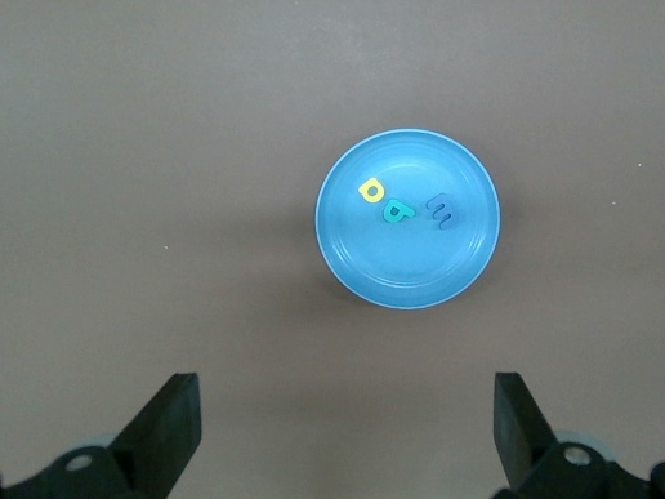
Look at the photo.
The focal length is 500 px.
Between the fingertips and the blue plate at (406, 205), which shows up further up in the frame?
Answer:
the blue plate at (406, 205)
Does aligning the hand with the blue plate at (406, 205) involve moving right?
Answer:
yep
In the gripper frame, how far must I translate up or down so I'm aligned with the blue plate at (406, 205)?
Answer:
up: 0.7 inches
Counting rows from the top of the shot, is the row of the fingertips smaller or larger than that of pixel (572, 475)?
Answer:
smaller
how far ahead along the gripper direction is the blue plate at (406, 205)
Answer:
15.2 inches
